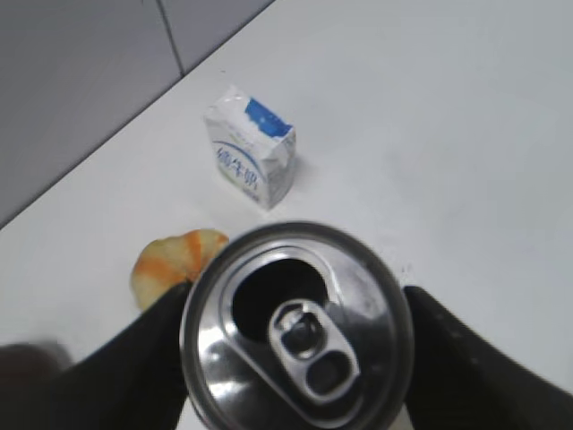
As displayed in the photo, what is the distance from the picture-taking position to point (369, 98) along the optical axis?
457 millimetres

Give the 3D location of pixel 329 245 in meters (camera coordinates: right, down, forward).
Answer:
(0.010, 0.010, 0.103)

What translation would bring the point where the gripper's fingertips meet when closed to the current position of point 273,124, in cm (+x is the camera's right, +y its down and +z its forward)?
(-1.2, -8.7, 20.3)

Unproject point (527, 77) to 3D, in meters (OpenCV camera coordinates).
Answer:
(0.254, -0.129, 0.468)

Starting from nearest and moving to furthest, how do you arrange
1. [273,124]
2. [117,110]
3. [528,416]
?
[528,416] < [273,124] < [117,110]

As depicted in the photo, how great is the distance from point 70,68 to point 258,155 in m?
0.18

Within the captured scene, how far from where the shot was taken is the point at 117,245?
1.313 ft

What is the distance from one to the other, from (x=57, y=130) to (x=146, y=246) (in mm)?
132

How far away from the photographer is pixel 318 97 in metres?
0.46

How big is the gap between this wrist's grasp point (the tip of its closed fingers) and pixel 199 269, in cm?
24.7

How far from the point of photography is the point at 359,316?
0.310ft

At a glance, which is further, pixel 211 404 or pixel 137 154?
pixel 137 154

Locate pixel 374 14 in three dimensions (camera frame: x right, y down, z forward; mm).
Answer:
(100, -210, 503)

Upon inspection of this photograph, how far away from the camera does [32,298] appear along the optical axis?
383mm

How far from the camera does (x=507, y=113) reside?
45.1 cm

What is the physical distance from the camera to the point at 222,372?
90mm

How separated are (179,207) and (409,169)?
222mm

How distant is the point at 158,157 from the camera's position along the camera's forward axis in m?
0.43

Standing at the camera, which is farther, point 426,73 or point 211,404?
point 426,73

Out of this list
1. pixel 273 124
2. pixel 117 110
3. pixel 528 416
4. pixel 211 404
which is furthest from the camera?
pixel 117 110

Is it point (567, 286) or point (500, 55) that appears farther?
point (500, 55)

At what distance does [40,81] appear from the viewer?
1.146 ft

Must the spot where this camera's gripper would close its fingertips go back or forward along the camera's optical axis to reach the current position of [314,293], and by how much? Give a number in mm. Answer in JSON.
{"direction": "back", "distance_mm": 24}

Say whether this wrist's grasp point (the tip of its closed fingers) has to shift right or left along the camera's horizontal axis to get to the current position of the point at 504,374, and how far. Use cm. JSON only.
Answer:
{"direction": "right", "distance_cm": 3.5}

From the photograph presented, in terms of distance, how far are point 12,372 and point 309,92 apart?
1.147ft

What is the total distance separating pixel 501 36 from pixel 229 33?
0.30 metres

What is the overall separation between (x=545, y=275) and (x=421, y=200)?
0.12 metres
